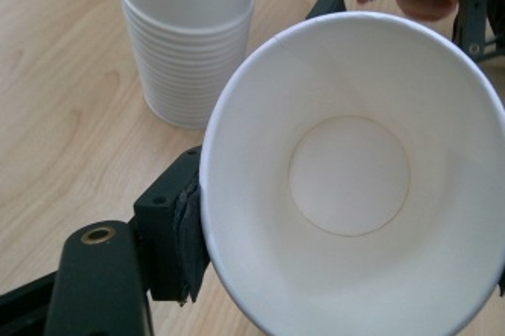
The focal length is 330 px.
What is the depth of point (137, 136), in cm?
23.6
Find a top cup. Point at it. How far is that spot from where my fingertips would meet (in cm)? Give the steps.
Where the fingertips would meet: at (330, 181), depth ~ 11.4 cm
Top cup: at (193, 5), depth ~ 16.0 cm
Ahead = object depth - fingertip depth = 16.0 - 11.4 = 4.6 cm
Right of the fingertips ~ -6.3 cm
Down from the fingertips ~ -8.3 cm
Total distance = sqrt(ahead**2 + right**2 + down**2) = sqrt(4.6**2 + (-6.3)**2 + (-8.3)**2) = 11.4 cm
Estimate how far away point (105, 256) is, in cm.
6.1
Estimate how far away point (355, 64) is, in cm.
9.1
